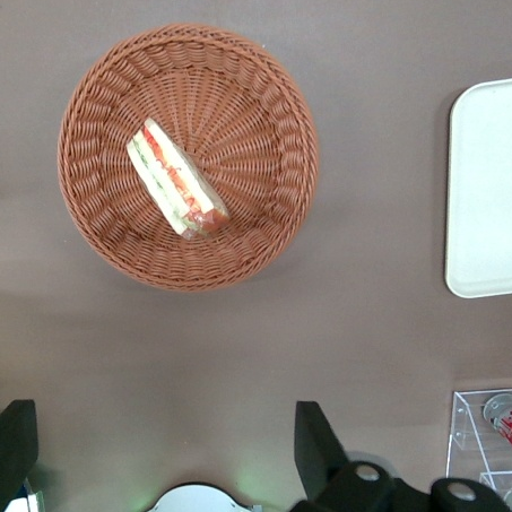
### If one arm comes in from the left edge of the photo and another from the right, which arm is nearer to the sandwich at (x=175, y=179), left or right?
left

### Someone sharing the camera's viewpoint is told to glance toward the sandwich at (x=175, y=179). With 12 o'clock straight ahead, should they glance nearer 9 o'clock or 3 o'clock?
9 o'clock

